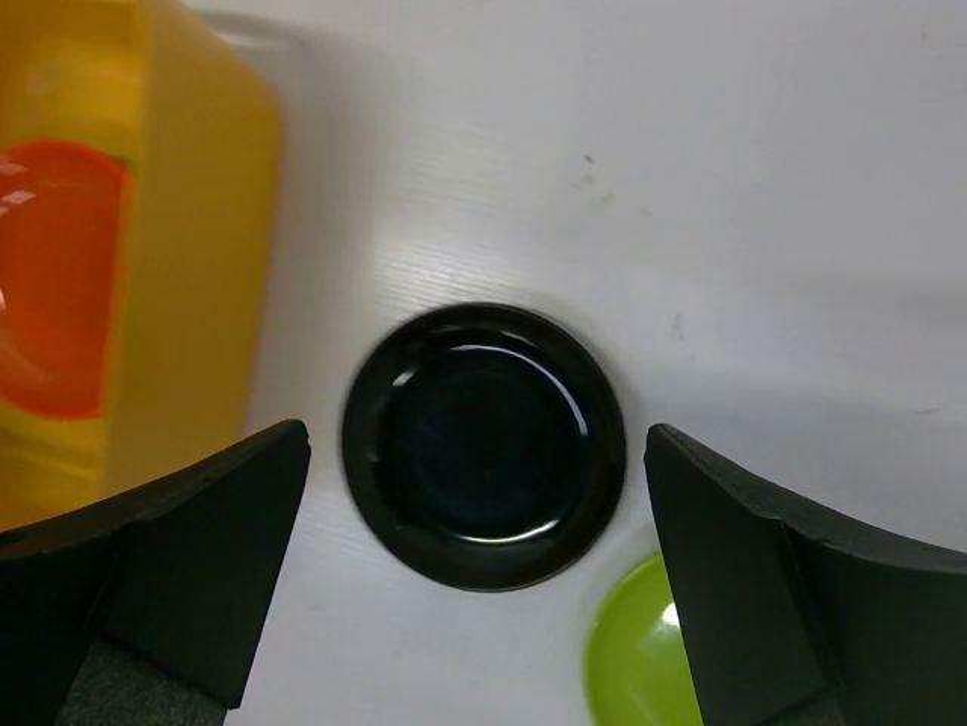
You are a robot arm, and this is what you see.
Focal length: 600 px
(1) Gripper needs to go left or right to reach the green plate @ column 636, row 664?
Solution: right
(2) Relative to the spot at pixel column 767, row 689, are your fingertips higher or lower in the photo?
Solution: higher
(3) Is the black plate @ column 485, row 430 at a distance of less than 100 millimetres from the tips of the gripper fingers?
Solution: no
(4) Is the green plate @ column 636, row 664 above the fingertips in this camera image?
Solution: no
